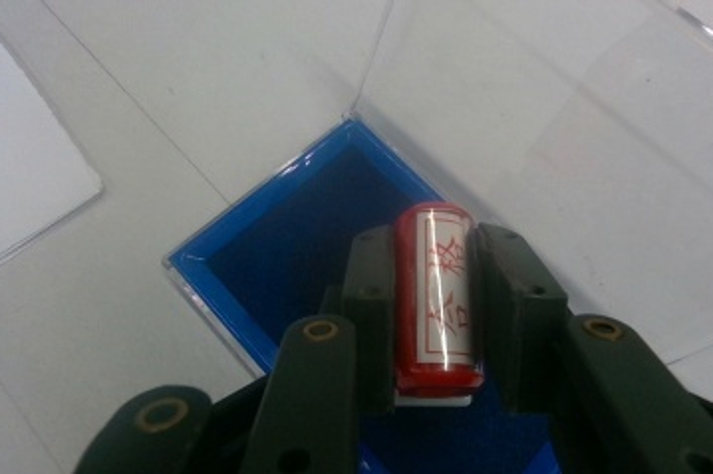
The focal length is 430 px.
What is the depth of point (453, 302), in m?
0.093
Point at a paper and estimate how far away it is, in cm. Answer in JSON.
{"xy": [38, 181], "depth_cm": 16.0}
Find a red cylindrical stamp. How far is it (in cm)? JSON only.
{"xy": [439, 371], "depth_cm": 8.7}
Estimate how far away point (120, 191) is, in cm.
16.3
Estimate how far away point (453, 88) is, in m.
0.190
